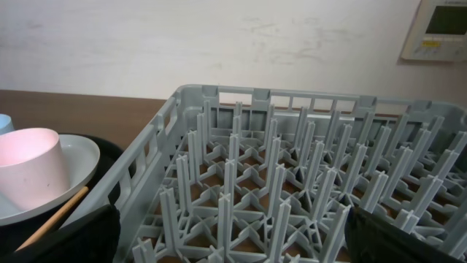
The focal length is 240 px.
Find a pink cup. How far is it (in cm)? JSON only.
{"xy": [34, 180], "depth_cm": 27.4}
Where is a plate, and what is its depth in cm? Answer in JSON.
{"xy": [80, 149], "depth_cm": 40.0}
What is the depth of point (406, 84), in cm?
57.9
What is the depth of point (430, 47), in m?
0.534
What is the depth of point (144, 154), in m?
0.276
